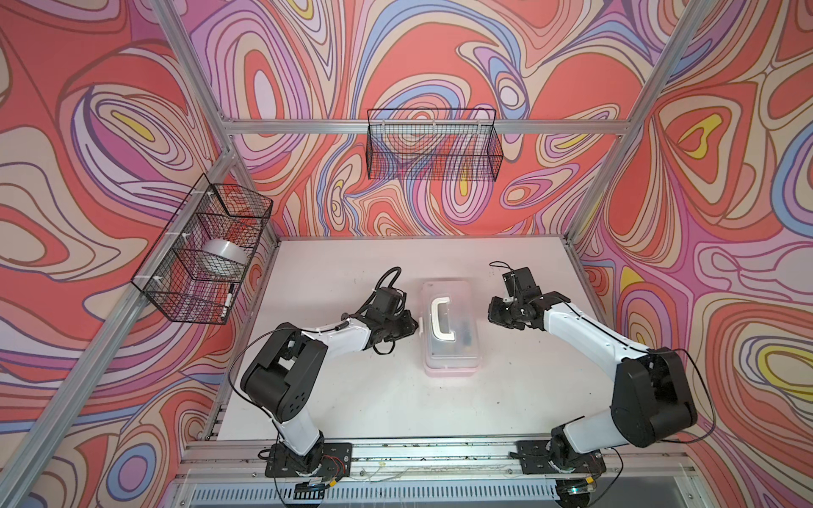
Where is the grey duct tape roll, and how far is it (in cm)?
(229, 250), 75.1 cm
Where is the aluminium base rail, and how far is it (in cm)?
(397, 470), 73.5 cm
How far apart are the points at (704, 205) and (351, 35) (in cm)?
93.0
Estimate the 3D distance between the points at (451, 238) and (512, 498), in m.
0.866
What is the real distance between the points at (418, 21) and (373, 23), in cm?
11.2
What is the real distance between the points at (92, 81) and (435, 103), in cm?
74.9
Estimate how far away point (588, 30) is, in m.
0.773
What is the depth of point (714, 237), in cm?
67.6
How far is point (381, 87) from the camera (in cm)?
87.5
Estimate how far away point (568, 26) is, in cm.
77.0
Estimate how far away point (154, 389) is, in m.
0.683
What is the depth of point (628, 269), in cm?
94.7
